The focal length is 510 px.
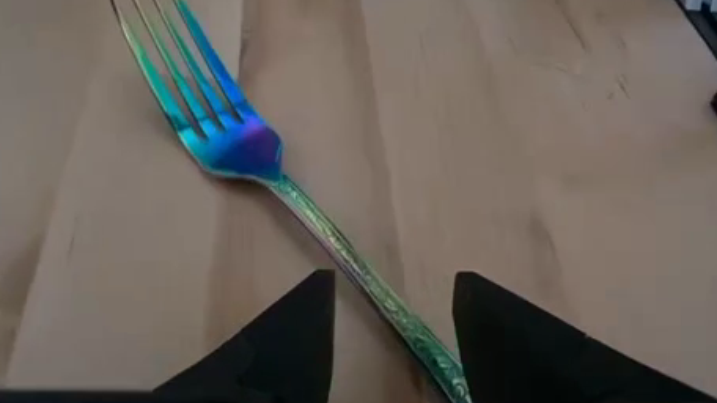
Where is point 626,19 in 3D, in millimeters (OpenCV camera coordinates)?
(109, -74, 208)

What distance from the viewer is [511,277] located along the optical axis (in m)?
0.133

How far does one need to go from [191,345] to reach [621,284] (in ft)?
0.366

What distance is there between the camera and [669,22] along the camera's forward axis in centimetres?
21.1

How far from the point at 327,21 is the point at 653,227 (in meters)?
0.126

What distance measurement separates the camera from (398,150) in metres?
0.153

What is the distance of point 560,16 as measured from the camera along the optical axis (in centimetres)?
20.3

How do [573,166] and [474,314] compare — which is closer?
[474,314]

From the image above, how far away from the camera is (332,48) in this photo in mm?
175

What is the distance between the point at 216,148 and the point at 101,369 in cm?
6.2

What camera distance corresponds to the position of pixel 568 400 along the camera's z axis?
0.061 m

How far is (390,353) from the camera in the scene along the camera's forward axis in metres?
0.118

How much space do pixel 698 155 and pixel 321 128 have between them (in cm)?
12.6

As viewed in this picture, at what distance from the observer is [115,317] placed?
0.376 ft

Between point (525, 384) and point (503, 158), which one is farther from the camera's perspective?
point (503, 158)

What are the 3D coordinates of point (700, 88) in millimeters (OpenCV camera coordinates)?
(127, -42, 189)

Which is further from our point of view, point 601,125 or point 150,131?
point 601,125

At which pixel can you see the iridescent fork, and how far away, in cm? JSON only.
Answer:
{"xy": [263, 161], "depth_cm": 13.9}
